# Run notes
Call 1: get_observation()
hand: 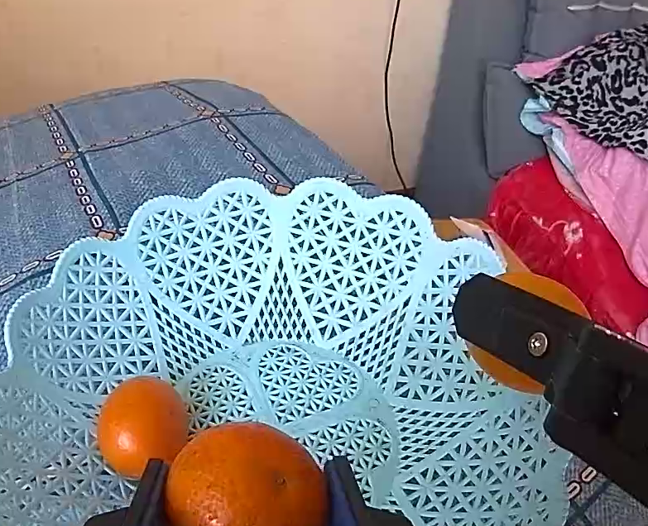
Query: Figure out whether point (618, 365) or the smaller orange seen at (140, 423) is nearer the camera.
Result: point (618, 365)
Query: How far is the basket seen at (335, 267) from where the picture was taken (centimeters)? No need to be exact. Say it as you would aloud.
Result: twenty-five centimetres
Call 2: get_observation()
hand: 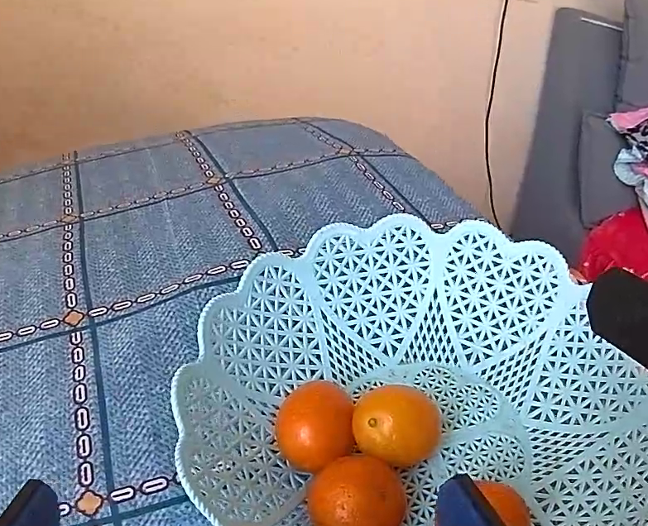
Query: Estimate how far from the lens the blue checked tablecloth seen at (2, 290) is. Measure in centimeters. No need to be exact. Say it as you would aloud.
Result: thirty centimetres
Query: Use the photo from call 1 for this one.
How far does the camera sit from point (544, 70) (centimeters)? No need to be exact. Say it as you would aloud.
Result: one hundred twenty-seven centimetres
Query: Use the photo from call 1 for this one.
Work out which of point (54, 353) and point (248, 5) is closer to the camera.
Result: point (54, 353)
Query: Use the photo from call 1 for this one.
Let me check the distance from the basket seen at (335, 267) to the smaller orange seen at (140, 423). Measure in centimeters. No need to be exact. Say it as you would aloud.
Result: twelve centimetres
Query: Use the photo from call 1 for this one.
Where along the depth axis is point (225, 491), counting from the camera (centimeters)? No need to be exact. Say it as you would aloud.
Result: nine centimetres
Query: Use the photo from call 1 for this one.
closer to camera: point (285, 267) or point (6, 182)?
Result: point (285, 267)
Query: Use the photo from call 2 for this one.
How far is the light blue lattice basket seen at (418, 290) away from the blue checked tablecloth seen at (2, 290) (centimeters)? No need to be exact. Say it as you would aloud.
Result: twenty-seven centimetres
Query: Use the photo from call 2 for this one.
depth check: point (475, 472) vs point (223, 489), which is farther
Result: point (475, 472)
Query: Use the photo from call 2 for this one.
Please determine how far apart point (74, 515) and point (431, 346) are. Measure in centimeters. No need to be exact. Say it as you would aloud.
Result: twenty centimetres
